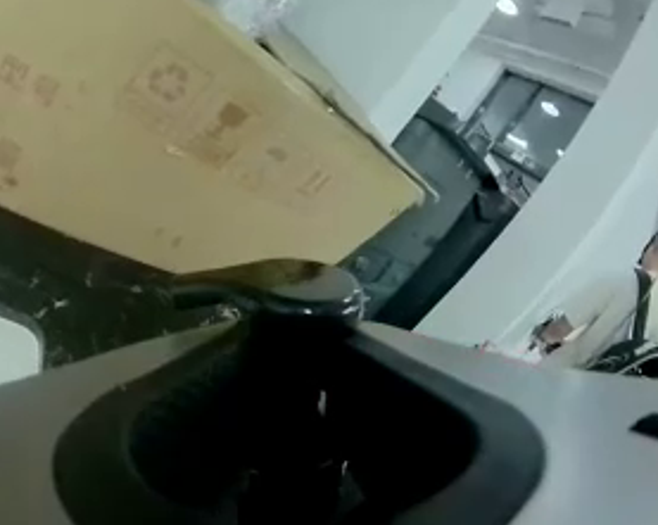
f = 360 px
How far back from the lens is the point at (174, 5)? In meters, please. Roughly 0.194 meters from the viewpoint.
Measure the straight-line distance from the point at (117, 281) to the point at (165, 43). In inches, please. Around 9.3 inches, point to point.
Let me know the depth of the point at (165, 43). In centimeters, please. Somewhere near 21.1 centimeters.
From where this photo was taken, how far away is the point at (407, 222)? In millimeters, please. 1065 millimeters or so.
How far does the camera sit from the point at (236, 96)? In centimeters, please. I'd estimate 26.3 centimeters.
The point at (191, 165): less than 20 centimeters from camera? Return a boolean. False
